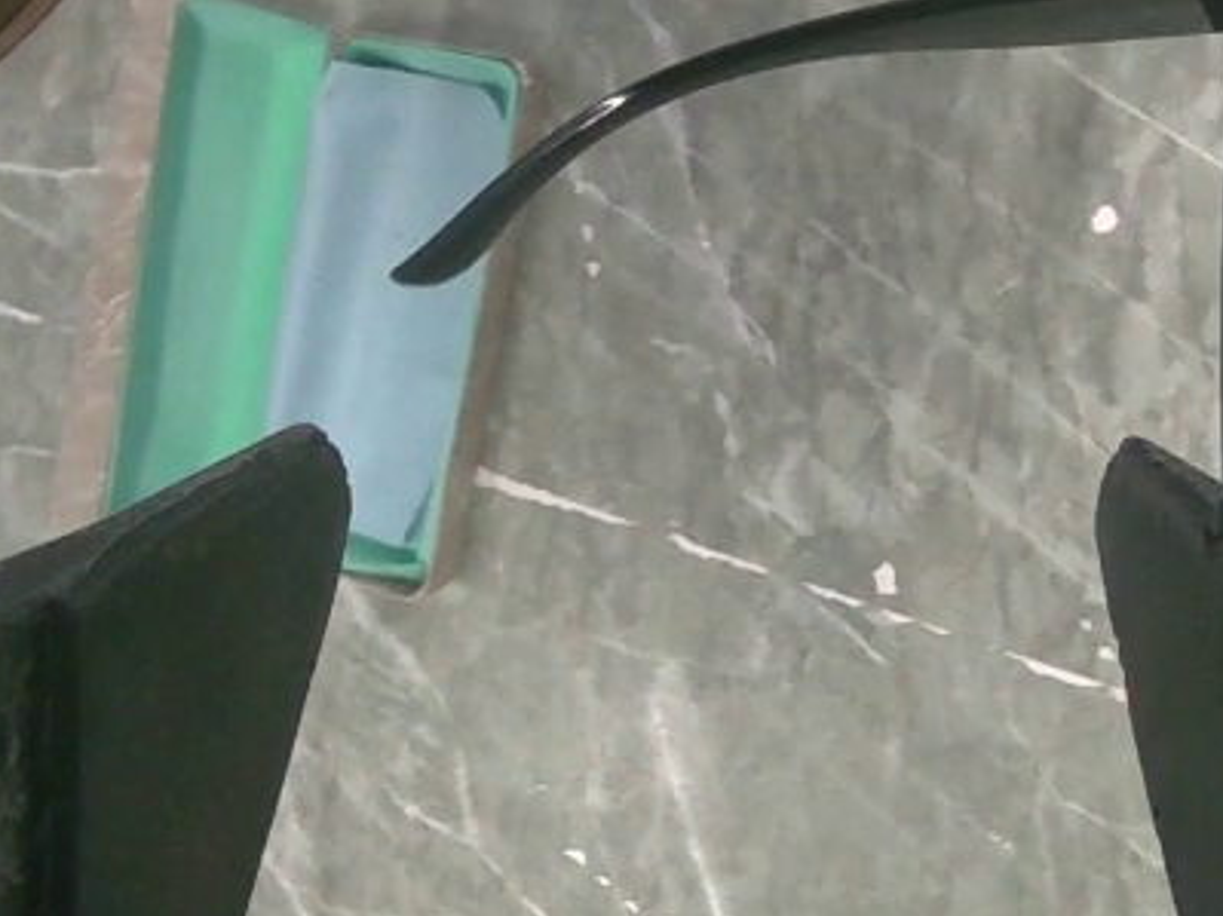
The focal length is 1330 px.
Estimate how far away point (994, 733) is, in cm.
35.2
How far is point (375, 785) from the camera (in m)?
0.413
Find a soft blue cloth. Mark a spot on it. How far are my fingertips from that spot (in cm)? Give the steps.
Where the fingertips would meet: pixel (714, 455), depth ≈ 14.9 cm
Soft blue cloth: pixel (406, 130), depth ≈ 39.7 cm
Forward = object depth − fingertip depth = 39.7 − 14.9 = 24.8 cm
Right of the fingertips ≈ -10.3 cm
Down from the fingertips ≈ -6.8 cm
Distance = √(forward² + right² + down²) = √(24.8² + (-10.3)² + (-6.8)²) = 27.7 cm
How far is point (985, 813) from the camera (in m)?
0.353
